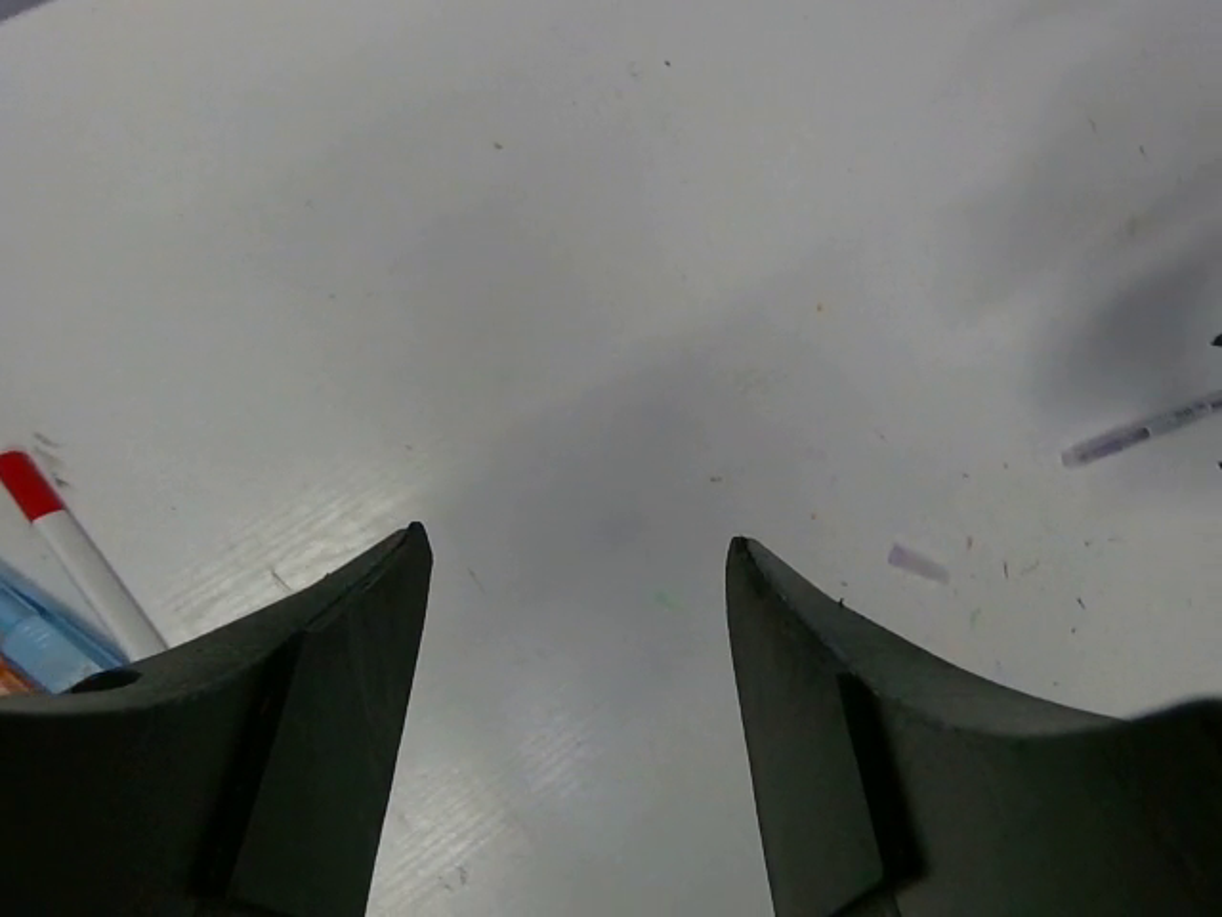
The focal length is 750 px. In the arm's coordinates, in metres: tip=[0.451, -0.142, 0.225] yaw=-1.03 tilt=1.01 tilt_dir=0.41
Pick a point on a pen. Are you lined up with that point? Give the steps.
Pen: pixel (69, 543)
Going straight down, the gripper lands at: (509, 550)
Offset right in the picture ≈ -0.186 m
Offset up in the picture ≈ 0.000 m
Picture right, in the arm's axes = (cos(yaw), sin(yaw)) = (cos(-1.03), sin(-1.03)) = (0.515, -0.857)
Picture up, in the arm's axes = (-sin(yaw), cos(yaw)) = (0.857, 0.515)
Move = offset right * picture right + offset up * picture up = -0.186 * (0.515, -0.857) + 0.000 * (0.857, 0.515) = (-0.096, 0.159) m
Target = tip + move = (0.451, -0.142) + (-0.096, 0.159) = (0.355, 0.017) m
Distance to move = sqrt((-0.096)^2 + 0.159^2) = 0.186 m
Lined up (within 0.02 m)? 0.186 >= 0.02, so no
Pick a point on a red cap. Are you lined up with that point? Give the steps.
Red cap: pixel (35, 488)
Going straight down, the gripper lands at: (509, 550)
Offset right in the picture ≈ -0.200 m
Offset up in the picture ≈ 0.023 m
Picture right, in the arm's axes = (cos(yaw), sin(yaw)) = (cos(-1.03), sin(-1.03)) = (0.515, -0.857)
Picture up, in the arm's axes = (-sin(yaw), cos(yaw)) = (0.857, 0.515)
Move = offset right * picture right + offset up * picture up = -0.200 * (0.515, -0.857) + 0.023 * (0.857, 0.515) = (-0.083, 0.183) m
Target = tip + move = (0.451, -0.142) + (-0.083, 0.183) = (0.368, 0.041) m
Distance to move = sqrt((-0.083)^2 + 0.183^2) = 0.201 m
Lined up (within 0.02 m)? 0.201 >= 0.02, so no
